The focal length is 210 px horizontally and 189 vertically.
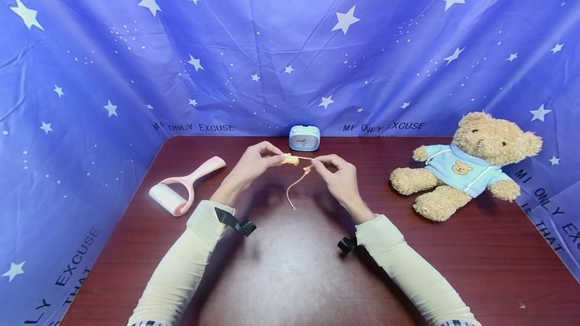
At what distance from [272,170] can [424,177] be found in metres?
0.40

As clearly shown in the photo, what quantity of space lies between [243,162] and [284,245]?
234 mm

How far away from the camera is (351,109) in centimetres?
61.8

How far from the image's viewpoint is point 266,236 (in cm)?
49.2

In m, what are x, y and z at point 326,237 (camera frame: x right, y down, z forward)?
(0.090, 0.191, 0.489)

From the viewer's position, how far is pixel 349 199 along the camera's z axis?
1.336 feet

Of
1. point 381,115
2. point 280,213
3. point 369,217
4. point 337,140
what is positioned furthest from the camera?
point 337,140

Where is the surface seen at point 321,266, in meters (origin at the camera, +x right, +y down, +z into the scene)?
(0.072, 0.245, 0.450)

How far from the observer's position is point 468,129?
0.49m

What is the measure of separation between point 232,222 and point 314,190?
276 millimetres

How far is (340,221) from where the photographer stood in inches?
20.51

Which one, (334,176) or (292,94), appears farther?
(292,94)

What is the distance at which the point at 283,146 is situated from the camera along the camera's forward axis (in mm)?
724

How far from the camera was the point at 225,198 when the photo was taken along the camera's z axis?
376 millimetres

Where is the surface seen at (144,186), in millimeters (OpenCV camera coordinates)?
(-390, 70, 576)

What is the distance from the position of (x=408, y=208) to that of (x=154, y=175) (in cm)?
68.8

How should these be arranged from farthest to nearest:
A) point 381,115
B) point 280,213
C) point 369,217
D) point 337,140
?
point 337,140 > point 381,115 > point 280,213 > point 369,217

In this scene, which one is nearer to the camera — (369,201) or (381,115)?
(369,201)

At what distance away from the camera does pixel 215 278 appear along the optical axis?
44.3 cm

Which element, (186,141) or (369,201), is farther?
(186,141)

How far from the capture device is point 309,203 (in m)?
0.55

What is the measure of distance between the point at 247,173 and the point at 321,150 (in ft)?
1.15

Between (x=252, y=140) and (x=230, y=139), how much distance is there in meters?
0.08
